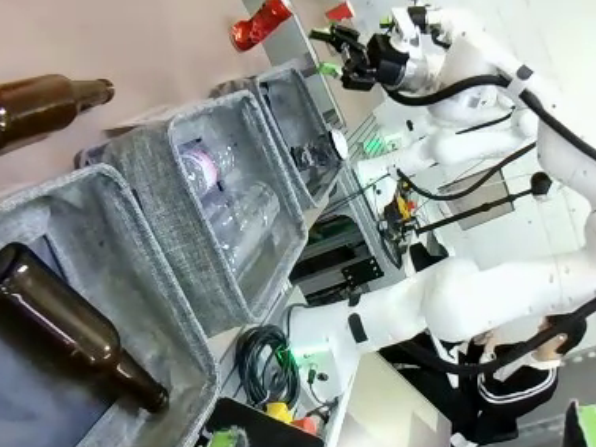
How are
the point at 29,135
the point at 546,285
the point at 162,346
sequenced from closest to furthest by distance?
the point at 29,135 → the point at 162,346 → the point at 546,285

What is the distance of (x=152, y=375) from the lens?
495mm

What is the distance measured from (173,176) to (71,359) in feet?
0.623

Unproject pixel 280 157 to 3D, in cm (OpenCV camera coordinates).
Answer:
(-2.6, -9.8, 84.0)

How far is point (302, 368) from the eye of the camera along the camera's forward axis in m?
1.054

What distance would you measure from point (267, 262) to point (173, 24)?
40.6cm

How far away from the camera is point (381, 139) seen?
8.163 ft

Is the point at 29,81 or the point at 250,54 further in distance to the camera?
the point at 250,54

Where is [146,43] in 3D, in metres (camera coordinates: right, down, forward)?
(-0.206, -0.249, 0.742)

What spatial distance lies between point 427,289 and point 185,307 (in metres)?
0.596

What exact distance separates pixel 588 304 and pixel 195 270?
0.655m

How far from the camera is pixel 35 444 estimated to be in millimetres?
373

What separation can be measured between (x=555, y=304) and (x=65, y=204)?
75.4cm

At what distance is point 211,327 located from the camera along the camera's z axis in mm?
557

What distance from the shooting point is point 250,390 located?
0.908 m

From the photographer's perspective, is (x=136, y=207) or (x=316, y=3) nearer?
(x=136, y=207)

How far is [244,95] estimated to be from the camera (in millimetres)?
744

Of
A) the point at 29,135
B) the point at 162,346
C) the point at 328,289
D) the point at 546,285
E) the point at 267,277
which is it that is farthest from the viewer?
the point at 328,289

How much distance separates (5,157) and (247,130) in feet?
1.237

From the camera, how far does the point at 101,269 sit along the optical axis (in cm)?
48.8

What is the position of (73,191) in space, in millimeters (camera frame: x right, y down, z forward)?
(-188, -29, 458)

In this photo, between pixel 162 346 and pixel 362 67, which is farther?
pixel 362 67

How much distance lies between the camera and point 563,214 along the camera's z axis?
3.401 m
